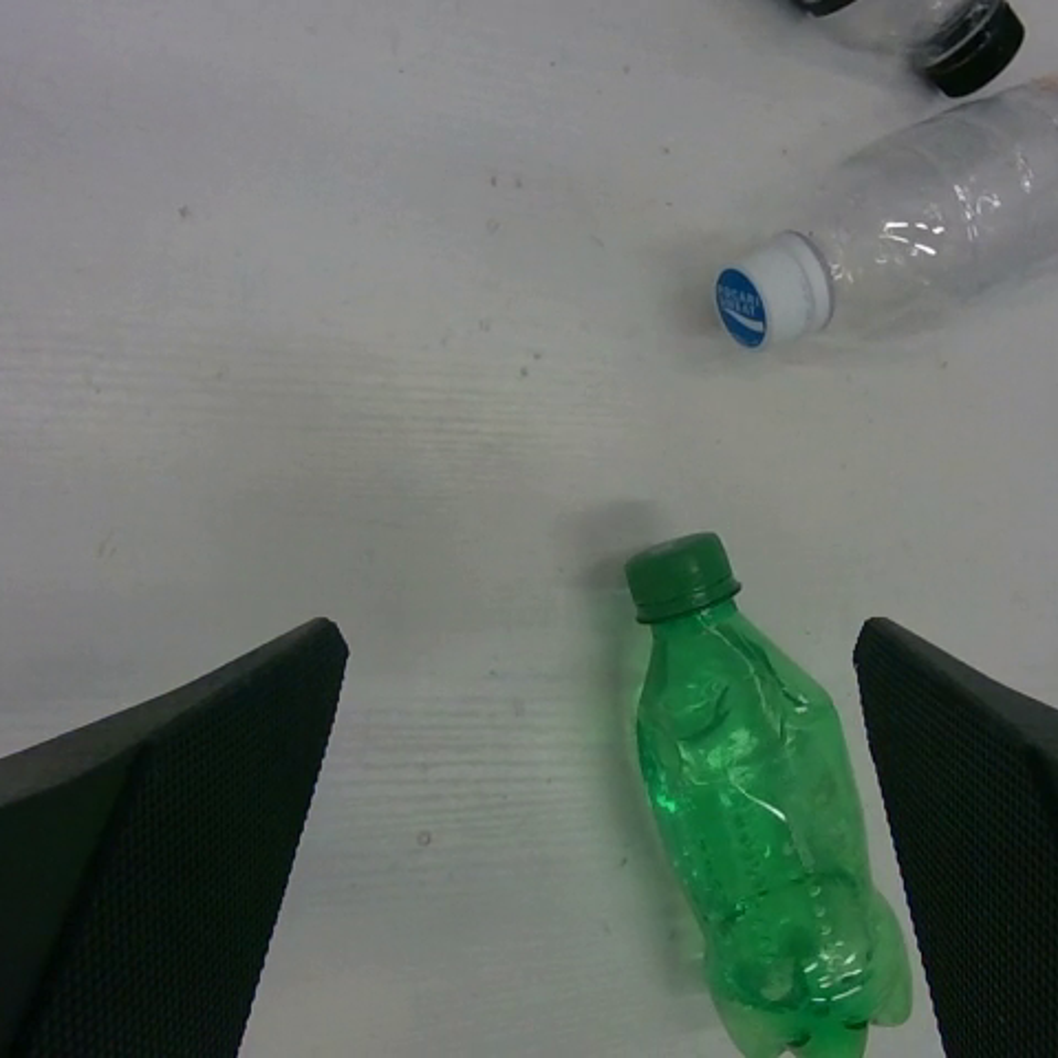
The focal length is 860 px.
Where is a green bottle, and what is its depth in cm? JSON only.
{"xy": [759, 805], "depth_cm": 24.4}
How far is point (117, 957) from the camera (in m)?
0.09
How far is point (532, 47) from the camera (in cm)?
26.4
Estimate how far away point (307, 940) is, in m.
0.24
